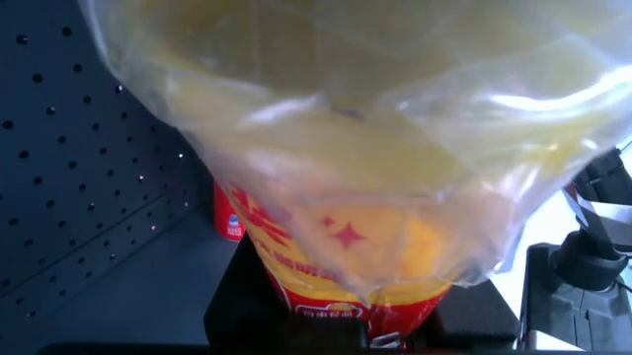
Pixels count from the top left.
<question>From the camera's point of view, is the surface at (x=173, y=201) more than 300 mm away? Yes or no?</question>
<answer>Yes</answer>
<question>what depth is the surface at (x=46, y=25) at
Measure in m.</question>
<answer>Depth: 0.206 m.</answer>
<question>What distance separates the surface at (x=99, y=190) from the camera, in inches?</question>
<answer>11.6 in.</answer>
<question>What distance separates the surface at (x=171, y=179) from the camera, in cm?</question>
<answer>Roughly 36.8 cm.</answer>
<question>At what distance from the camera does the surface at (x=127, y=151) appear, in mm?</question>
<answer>303 mm from the camera.</answer>
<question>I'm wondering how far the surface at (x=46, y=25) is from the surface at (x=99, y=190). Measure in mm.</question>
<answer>I'd say 144 mm.</answer>
